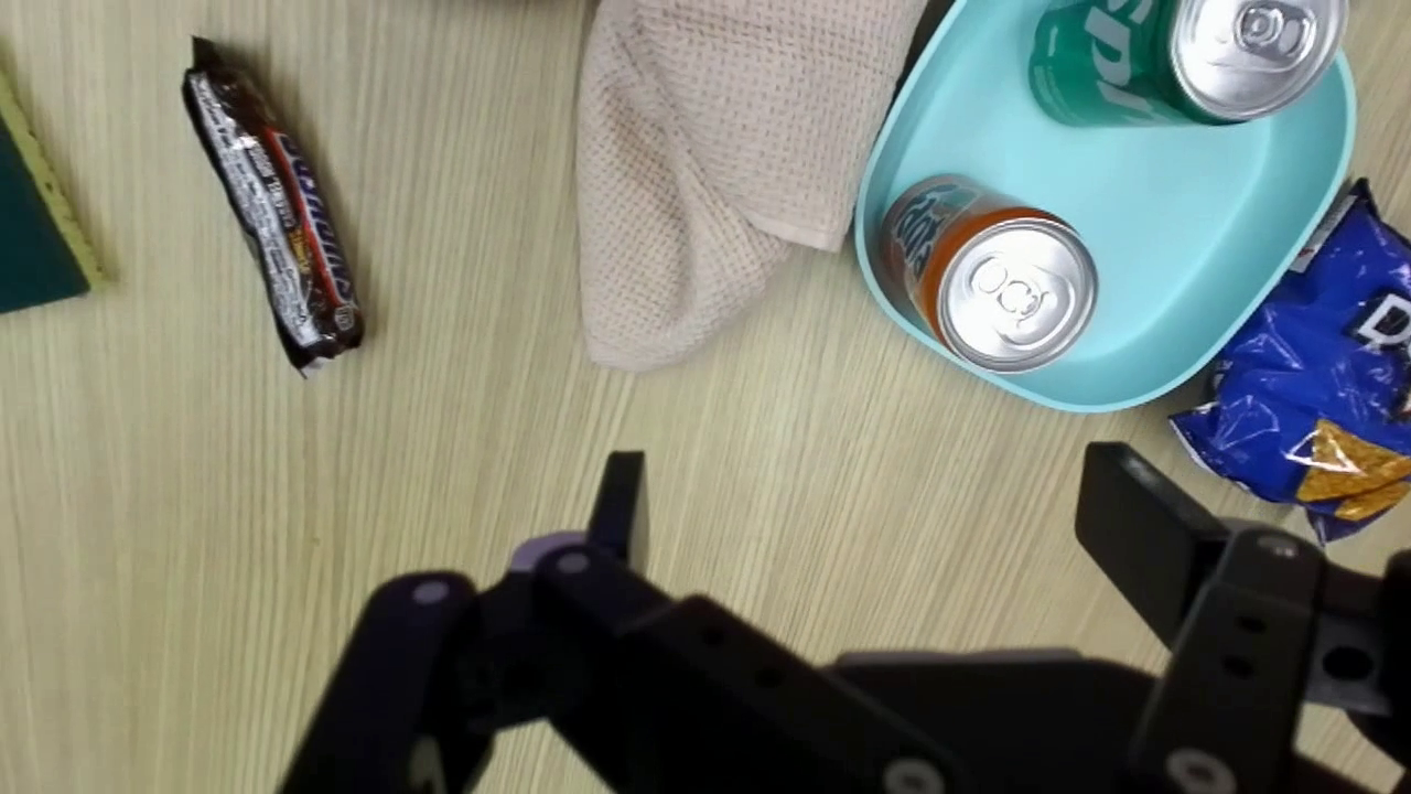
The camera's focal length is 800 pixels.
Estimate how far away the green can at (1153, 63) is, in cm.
27.1
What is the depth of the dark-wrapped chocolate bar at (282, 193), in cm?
32.0
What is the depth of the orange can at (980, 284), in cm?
26.3
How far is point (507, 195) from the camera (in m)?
0.358
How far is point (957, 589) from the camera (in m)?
0.437
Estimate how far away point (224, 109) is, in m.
0.316
